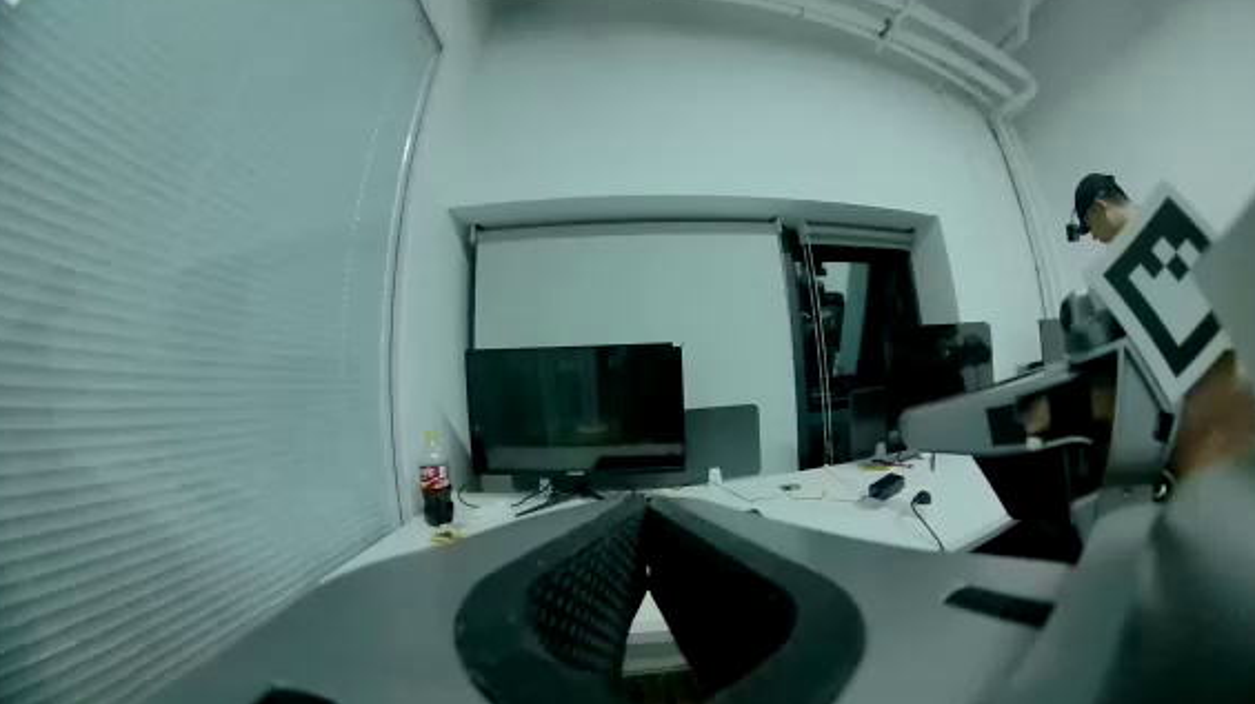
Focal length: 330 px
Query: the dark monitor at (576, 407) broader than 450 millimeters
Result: no
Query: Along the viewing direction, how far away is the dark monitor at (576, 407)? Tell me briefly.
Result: It's about 910 millimeters away.
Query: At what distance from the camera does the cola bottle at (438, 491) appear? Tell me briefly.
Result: Depth: 742 millimeters.
